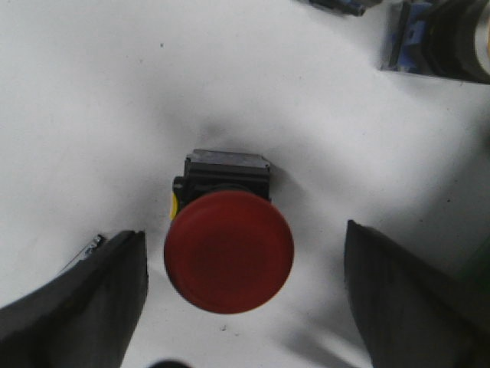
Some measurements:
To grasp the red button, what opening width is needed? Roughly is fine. Roughly 38mm.
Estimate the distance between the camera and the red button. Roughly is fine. Roughly 108mm.
